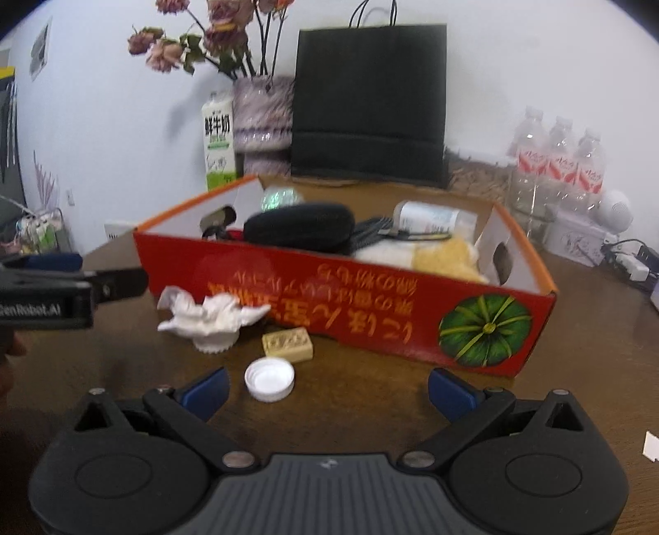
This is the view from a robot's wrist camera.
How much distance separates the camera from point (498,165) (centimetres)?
37.8cm
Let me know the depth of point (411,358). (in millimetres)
203mm
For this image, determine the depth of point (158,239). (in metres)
0.218m
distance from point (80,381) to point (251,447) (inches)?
6.1in
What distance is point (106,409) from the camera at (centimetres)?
6.3cm
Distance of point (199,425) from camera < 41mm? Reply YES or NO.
NO
